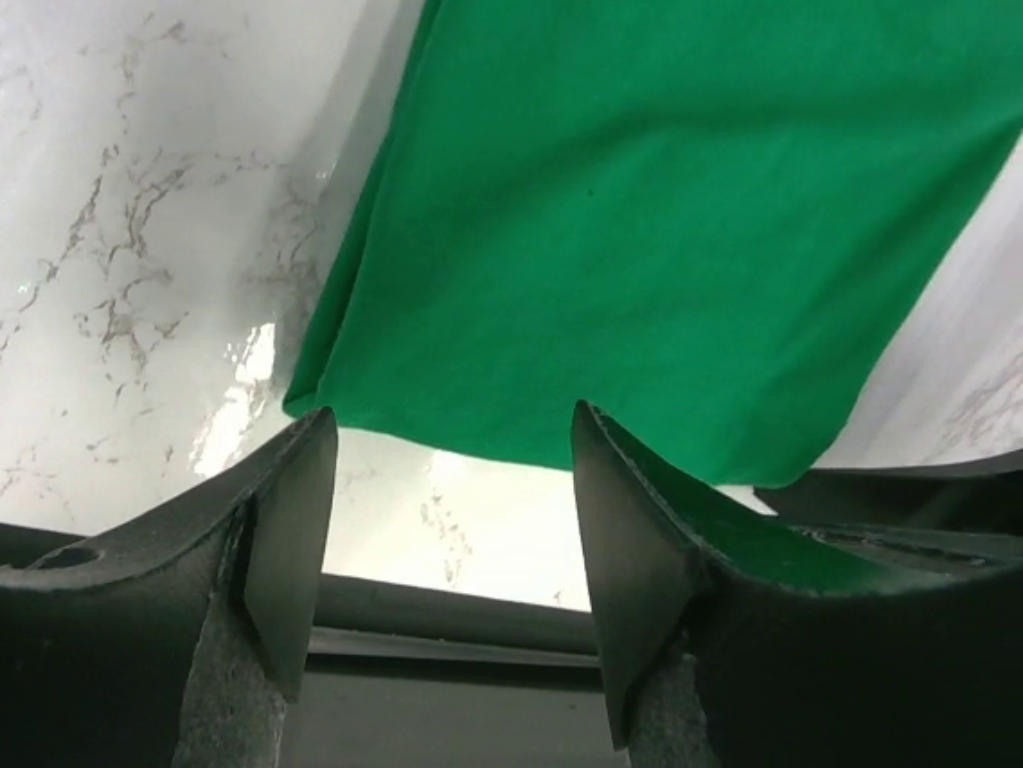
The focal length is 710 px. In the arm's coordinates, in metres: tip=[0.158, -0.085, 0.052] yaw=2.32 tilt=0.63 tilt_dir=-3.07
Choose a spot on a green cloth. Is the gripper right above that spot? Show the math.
Green cloth: at (696, 139)
Where the gripper would land: (390, 360)
Error right in the picture ≈ 0.086 m
Error up in the picture ≈ 0.051 m
Picture right, in the arm's axes = (cos(yaw), sin(yaw)) = (cos(2.32), sin(2.32)) = (-0.681, 0.732)
Picture up, in the arm's axes = (-sin(yaw), cos(yaw)) = (-0.732, -0.681)
Move = error right · picture right + error up · picture up = 0.086 · (-0.681, 0.732) + 0.051 · (-0.732, -0.681) = (-0.096, 0.028) m
New position = tip + move = (0.158, -0.085) + (-0.096, 0.028) = (0.062, -0.057) m
Length of the move = √((-0.096)² + 0.028²) = 0.100 m
Lined up (within 0.02 m)? 0.100 ≥ 0.02, so no
